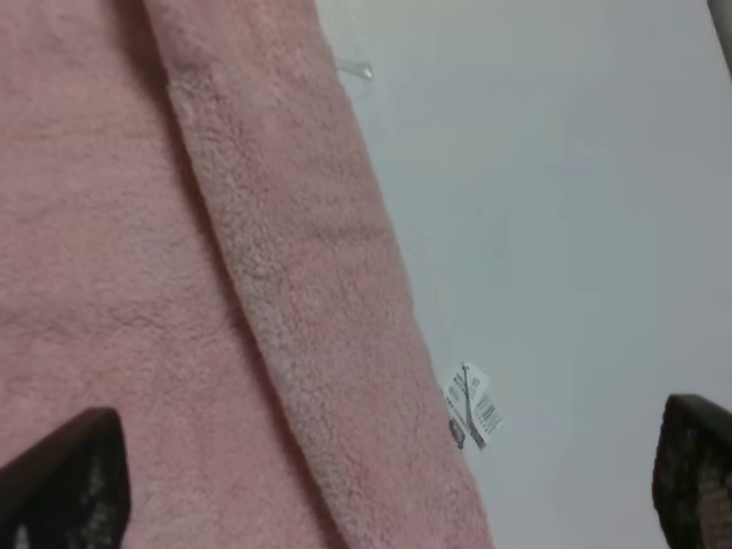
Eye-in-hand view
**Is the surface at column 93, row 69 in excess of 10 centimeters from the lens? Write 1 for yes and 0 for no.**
1

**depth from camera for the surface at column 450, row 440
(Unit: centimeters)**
Its depth is about 20.5 centimeters.

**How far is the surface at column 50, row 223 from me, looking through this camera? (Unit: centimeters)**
It's about 17.7 centimeters away.

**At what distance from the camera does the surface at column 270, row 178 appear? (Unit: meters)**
About 0.187 meters from the camera.

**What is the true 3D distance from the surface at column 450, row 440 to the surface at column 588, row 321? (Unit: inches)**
Close to 4.1 inches.

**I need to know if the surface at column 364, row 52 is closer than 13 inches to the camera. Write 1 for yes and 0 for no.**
1

